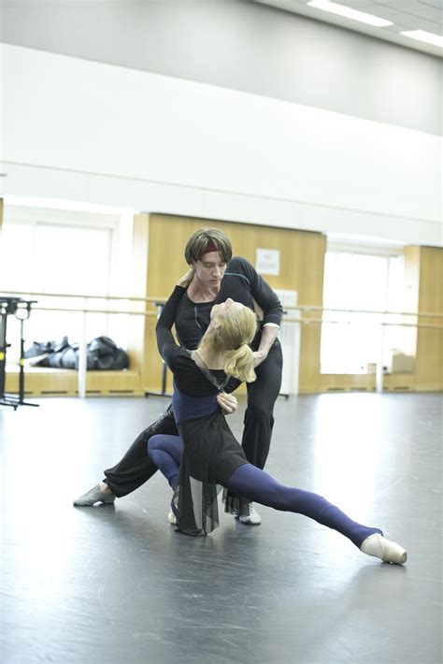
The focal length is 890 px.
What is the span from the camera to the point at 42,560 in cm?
301

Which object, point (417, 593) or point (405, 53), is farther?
point (405, 53)

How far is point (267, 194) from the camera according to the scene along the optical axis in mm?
10781

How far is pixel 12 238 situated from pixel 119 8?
9.30ft

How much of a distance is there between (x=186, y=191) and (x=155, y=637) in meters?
8.16

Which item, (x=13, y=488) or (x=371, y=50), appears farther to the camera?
(x=371, y=50)

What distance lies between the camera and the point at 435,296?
42.6ft

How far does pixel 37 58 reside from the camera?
905 centimetres

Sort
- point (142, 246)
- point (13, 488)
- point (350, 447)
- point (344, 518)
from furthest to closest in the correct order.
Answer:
point (142, 246) > point (350, 447) > point (13, 488) > point (344, 518)

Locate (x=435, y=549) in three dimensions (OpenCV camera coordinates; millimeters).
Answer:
(823, 834, 3402)

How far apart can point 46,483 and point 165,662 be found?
233cm

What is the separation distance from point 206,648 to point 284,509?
0.95 metres

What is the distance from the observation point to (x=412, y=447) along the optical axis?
6.28m

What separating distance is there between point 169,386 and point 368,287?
440 cm

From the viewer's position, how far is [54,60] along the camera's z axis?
916 centimetres

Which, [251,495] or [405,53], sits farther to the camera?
[405,53]

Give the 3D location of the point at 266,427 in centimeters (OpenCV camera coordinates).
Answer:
(19, 39, 363)

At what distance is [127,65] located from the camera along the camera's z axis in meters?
9.66

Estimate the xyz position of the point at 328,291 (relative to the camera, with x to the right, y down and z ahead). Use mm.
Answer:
(1567, -595, 12984)

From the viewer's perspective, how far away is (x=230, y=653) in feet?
7.26

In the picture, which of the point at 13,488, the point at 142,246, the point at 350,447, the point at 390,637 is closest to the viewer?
the point at 390,637

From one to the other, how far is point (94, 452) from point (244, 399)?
474 cm

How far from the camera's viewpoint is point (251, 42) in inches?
424
